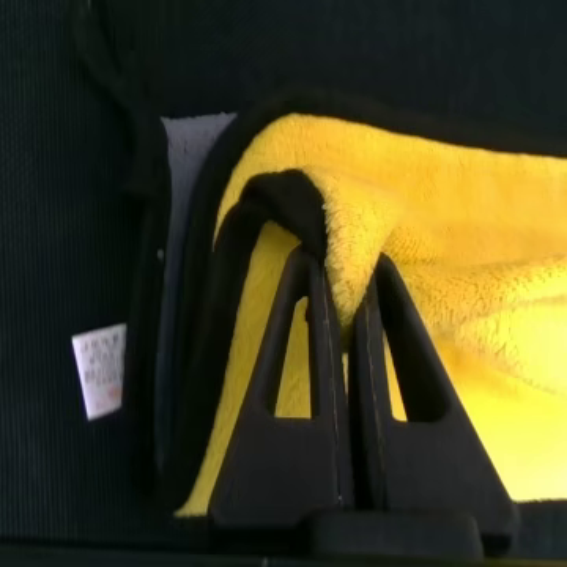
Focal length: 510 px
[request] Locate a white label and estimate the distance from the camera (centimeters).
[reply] 101,370, 15.2 cm
